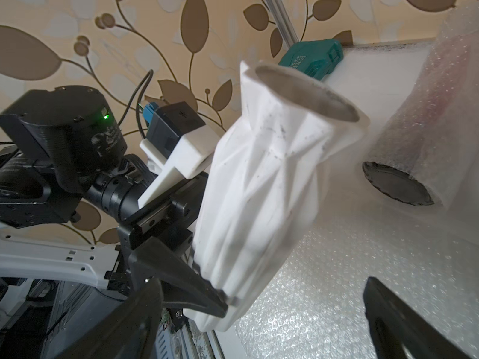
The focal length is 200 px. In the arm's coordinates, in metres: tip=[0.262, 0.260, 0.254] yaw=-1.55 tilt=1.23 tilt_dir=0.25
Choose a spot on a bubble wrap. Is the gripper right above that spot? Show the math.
Bubble wrap: at (429, 141)
Going straight down, the gripper lands at: (364, 332)
Gap right in the image ~ 0.146 m
Gap up in the image ~ 0.172 m
Image right, in the arm's axes = (cos(yaw), sin(yaw)) = (cos(-1.55), sin(-1.55)) = (0.021, -1.000)
Image up, in the arm's axes = (-sin(yaw), cos(yaw)) = (1.000, 0.021)
Move = gap right * image right + gap up * image up = 0.146 * (0.021, -1.000) + 0.172 * (1.000, 0.021) = (0.175, -0.142) m
New position = tip + move = (0.262, 0.260) + (0.175, -0.142) = (0.437, 0.118) m
Length of the move = sqrt(0.175**2 + (-0.142)**2) = 0.225 m
Lined up (within 0.02 m)? 0.225 >= 0.02, so no
